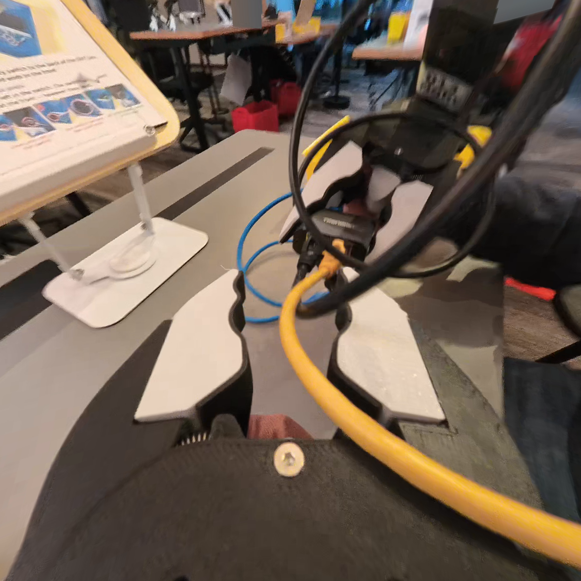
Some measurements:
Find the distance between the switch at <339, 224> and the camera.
18 centimeters

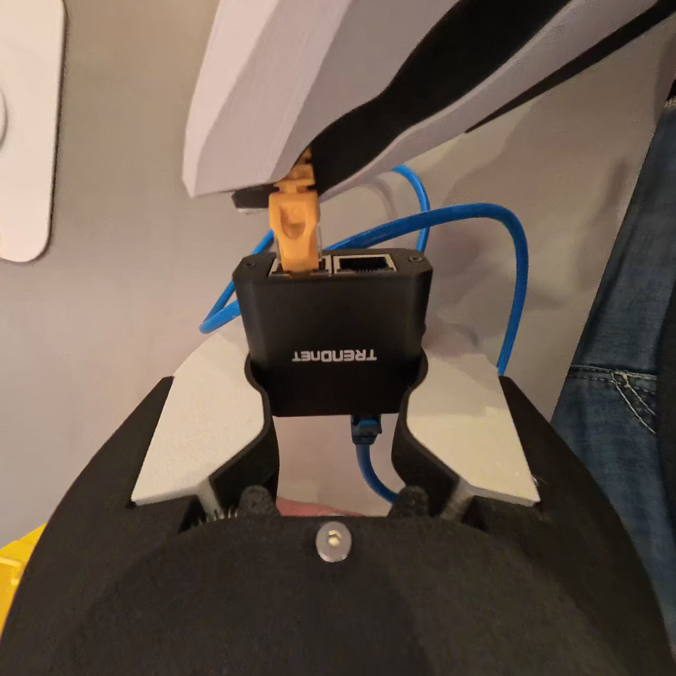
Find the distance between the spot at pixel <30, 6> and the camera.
23 centimeters

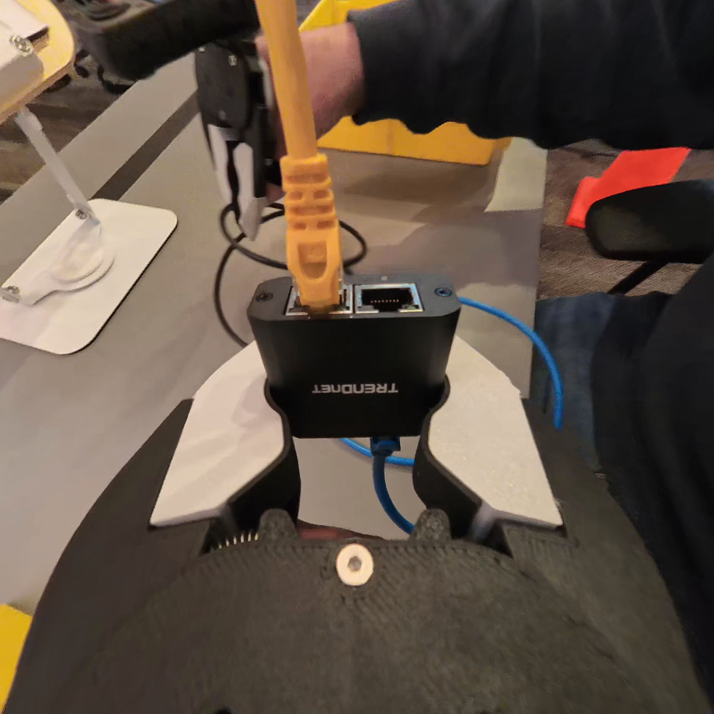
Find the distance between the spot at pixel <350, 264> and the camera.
35 centimeters

